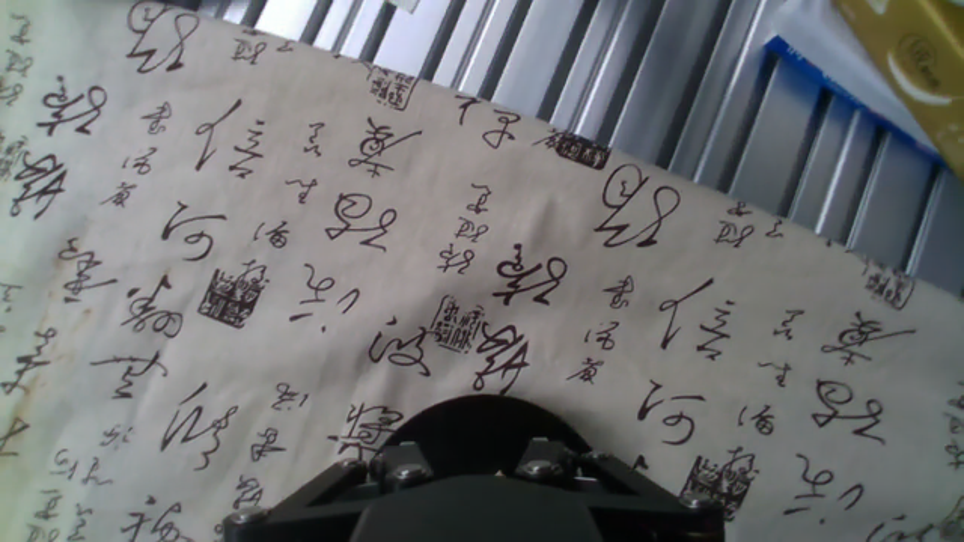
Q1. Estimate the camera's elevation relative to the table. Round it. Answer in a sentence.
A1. The camera is 39 centimetres above the table.

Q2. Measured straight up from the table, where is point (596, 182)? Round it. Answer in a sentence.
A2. Relative to the table, the height of point (596, 182) is 2 centimetres.

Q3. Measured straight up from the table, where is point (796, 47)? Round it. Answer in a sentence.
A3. Point (796, 47) is 3 centimetres above the table.

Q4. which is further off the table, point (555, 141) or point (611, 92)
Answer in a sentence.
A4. Of point (555, 141) and point (611, 92), point (555, 141) is higher.

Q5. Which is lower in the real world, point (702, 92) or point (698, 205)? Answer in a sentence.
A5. Of point (702, 92) and point (698, 205), point (702, 92) is lower.

